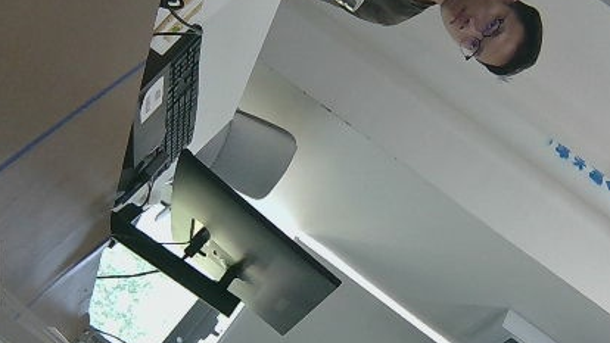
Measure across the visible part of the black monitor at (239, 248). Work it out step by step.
True span ≈ 31.5 cm
Endpoints: (172, 191), (311, 310)
Span in pixels = √((311 - 172)² + (310 - 191)²) = 183 px
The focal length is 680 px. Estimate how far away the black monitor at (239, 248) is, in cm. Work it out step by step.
Depth = focal length · true span / span in pixels = 680 · 31.5 / 183 = 117.0 cm
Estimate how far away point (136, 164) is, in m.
1.115
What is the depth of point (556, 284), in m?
2.449
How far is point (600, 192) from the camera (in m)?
2.510
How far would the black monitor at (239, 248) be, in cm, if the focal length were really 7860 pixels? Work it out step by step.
Depth = focal length · true span / span in pixels = 7860 · 31.5 / 183 = 1353.0 cm
